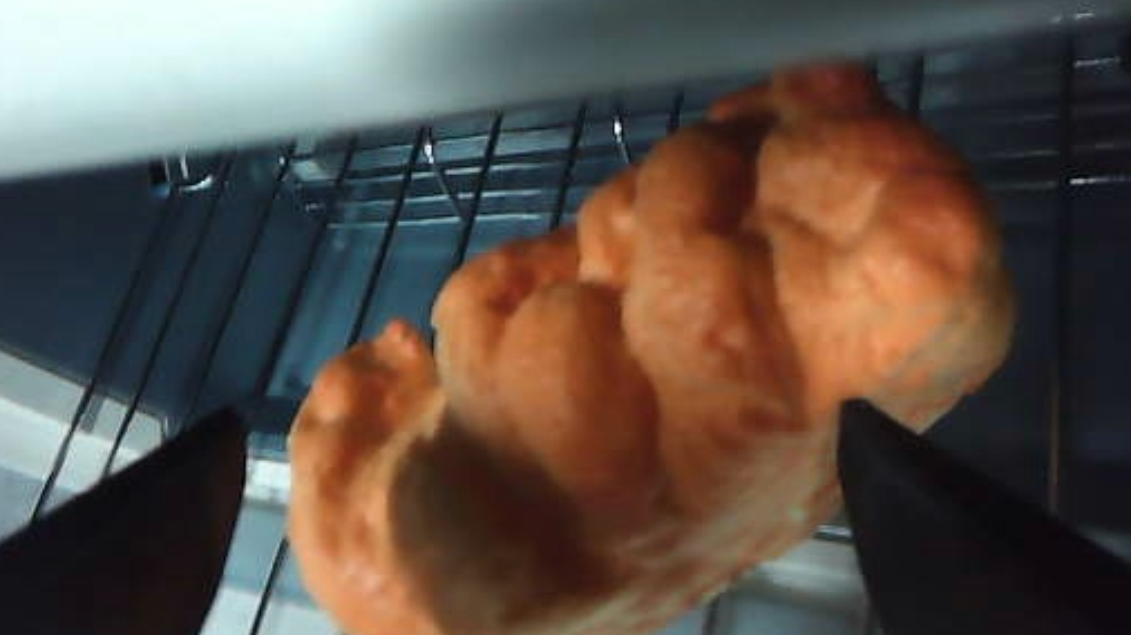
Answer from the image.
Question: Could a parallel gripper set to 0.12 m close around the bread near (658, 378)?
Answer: Yes

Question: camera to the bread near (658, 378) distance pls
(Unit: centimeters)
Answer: About 12.1 cm

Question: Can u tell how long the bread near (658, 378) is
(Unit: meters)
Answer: About 0.100 m

